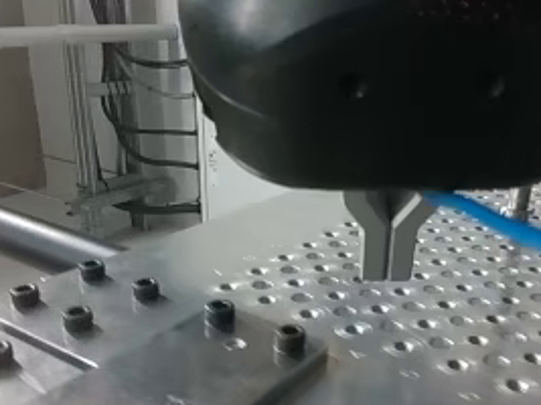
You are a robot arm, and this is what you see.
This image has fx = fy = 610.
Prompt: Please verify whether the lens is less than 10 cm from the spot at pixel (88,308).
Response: no

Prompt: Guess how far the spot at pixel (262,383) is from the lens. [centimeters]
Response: 18.1 cm

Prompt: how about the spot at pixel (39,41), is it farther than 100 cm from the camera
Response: yes

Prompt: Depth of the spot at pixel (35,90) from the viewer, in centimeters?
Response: 254.9 cm

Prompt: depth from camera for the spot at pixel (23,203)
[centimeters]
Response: 251.9 cm

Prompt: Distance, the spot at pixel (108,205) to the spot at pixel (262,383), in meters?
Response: 2.026 m

